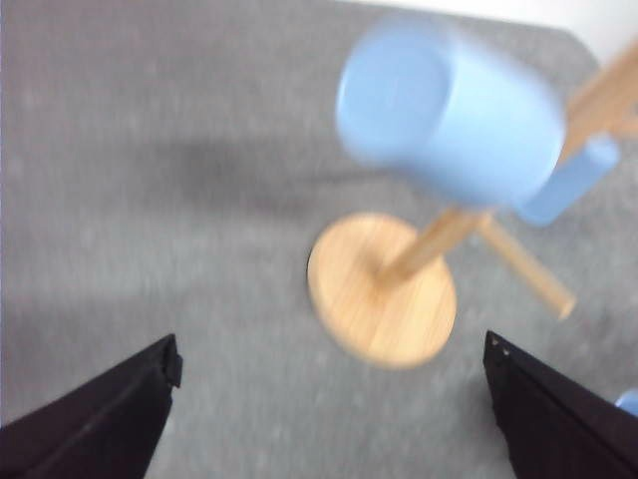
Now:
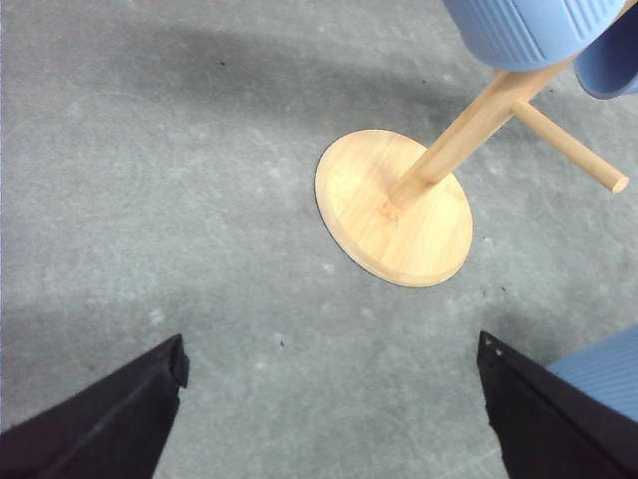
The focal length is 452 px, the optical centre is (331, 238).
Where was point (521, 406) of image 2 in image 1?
on the gripper
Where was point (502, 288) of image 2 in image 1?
hidden
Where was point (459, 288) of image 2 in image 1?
[444, 364]
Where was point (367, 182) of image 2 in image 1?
[354, 270]
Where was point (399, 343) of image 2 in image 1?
[389, 426]
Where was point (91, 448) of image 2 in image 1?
on the gripper
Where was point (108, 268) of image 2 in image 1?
hidden
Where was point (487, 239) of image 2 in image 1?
[471, 310]
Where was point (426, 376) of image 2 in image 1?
[415, 456]
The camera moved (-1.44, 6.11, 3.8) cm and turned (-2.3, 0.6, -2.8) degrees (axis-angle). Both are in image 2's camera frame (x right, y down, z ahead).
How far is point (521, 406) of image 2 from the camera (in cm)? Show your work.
Same point in image 1: it moves with the camera, so can't triangulate
Depth by eye ≈ 10.2 cm
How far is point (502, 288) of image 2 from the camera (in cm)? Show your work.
Same point in image 1: hidden, so can't triangulate
Depth by eye ≈ 40.8 cm
